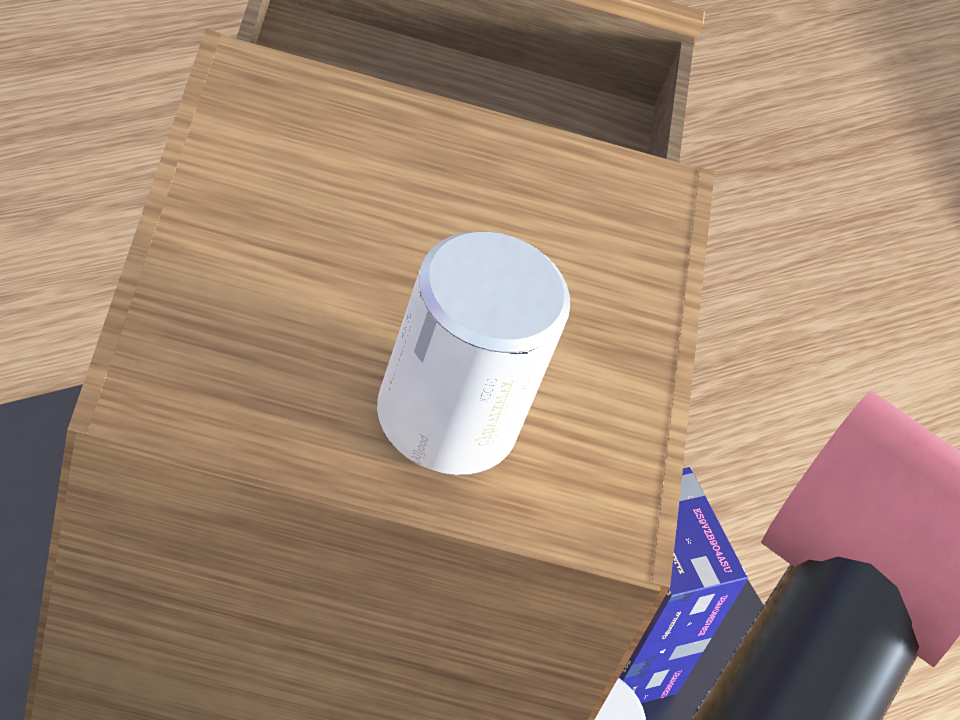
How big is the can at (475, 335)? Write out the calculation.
Real size ≈ 12.6 cm
Edges: (421, 466), (516, 238)
Size in pixels = √((516 − 421)² + (466 − 238)²) = 247 px
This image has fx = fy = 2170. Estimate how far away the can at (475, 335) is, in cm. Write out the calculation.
Depth = focal length × real size / size in pixels = 2170 × 12.6 / 247 = 110.7 cm
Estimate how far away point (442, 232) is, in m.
1.19
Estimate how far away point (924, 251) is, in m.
3.01
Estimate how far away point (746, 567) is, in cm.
260.6
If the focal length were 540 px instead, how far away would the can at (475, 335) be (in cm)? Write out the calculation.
Depth = focal length × real size / size in pixels = 540 × 12.6 / 247 = 27.5 cm
